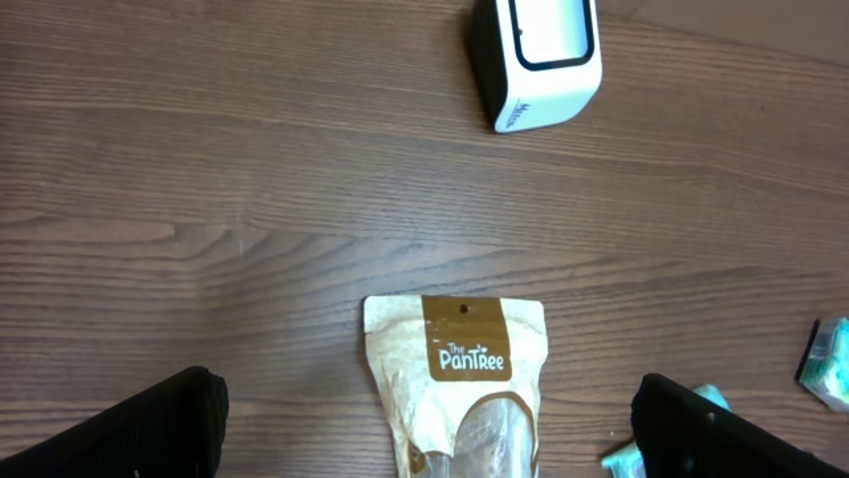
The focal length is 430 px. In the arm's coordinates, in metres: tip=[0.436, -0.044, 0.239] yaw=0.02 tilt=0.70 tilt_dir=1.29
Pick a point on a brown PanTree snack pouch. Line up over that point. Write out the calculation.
Brown PanTree snack pouch: pixel (455, 347)
Where the gripper would land: (345, 348)
Gap right in the image ≈ 0.077 m
Gap up in the image ≈ 0.001 m
Image right, in the arm's axes = (cos(yaw), sin(yaw)) = (cos(0.02), sin(0.02)) = (1.000, 0.020)
Image up, in the arm's axes = (-sin(yaw), cos(yaw)) = (-0.020, 1.000)
Move = gap right × image right + gap up × image up = 0.077 × (1.000, 0.020) + 0.001 × (-0.020, 1.000) = (0.077, 0.003) m
Target = tip + move = (0.436, -0.044) + (0.077, 0.003) = (0.513, -0.041) m
Length of the move = √(0.077² + 0.003²) = 0.077 m
Lined up to begin with (within 0.02 m)? 0.077 ≥ 0.02, so no
